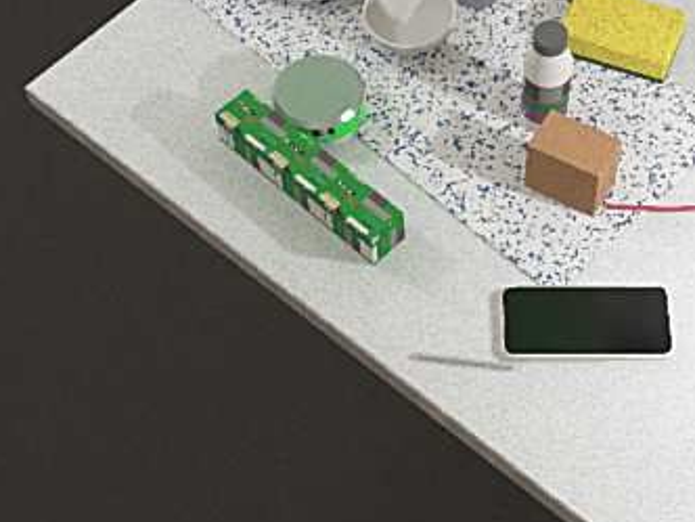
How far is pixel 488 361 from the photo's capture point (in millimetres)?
1184

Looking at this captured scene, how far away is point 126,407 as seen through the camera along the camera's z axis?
199.0cm

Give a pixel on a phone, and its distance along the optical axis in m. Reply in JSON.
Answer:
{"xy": [587, 323], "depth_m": 1.193}

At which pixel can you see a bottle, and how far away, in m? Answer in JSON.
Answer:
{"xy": [545, 74], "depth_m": 1.234}

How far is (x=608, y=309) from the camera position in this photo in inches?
47.21

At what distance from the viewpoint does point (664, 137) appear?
50.95 inches

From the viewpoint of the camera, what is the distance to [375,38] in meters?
1.338

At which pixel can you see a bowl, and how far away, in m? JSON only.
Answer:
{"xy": [409, 15], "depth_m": 1.382}
